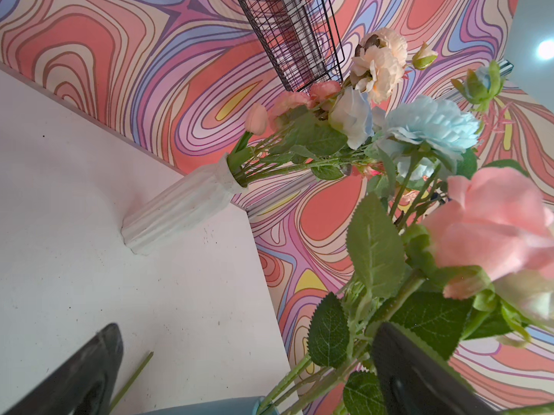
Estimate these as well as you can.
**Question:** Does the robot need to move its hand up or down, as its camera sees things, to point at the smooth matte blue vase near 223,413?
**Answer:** Down

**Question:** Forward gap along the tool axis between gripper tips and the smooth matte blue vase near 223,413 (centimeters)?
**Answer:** About 7.2 cm

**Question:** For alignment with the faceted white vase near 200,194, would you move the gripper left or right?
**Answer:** Left

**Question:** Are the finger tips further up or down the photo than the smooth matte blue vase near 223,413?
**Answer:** Up

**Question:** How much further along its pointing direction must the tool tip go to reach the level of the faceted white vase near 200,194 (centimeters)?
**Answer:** About 30.2 cm

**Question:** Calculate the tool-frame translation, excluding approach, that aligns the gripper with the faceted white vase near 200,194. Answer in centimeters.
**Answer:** Left 7.3 cm and down 9.9 cm

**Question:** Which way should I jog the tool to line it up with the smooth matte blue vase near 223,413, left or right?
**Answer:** Left

